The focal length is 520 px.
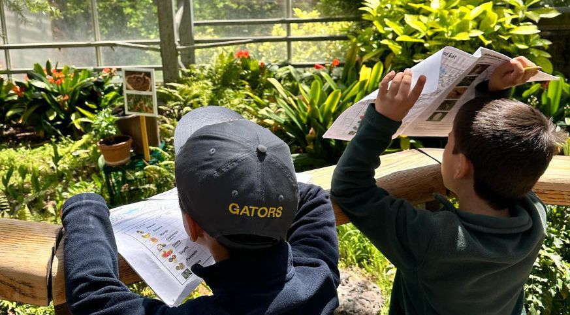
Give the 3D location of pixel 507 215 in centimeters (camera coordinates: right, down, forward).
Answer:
(57, 15, 131)

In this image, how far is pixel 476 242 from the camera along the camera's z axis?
3.95 feet

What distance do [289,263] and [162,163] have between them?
3.56m

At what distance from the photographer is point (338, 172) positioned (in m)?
1.33

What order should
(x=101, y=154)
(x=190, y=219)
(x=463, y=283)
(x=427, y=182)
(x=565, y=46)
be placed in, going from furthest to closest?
(x=565, y=46) → (x=101, y=154) → (x=427, y=182) → (x=463, y=283) → (x=190, y=219)

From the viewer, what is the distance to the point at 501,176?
123cm

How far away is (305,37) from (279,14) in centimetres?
63

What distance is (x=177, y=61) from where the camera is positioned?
270 inches

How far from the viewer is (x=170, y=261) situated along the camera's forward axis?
1.10 meters

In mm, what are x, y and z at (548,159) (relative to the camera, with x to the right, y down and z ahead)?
(645, 6, 1261)

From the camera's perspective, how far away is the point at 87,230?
1.03 m

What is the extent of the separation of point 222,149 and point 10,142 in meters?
6.65

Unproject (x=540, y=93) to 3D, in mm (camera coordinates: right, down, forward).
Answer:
(2497, -629, 5039)

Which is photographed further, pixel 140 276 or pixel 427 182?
pixel 427 182

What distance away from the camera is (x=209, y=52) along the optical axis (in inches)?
324

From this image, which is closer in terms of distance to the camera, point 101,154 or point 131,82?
point 131,82

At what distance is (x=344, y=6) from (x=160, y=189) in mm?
4344

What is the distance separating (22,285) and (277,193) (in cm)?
53

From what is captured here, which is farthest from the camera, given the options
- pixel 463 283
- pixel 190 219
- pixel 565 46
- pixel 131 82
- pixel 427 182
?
pixel 565 46

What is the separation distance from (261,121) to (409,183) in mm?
3529

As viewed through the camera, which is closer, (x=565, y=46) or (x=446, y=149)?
(x=446, y=149)

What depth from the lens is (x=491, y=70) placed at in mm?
1414

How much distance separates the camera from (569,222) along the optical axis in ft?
10.3
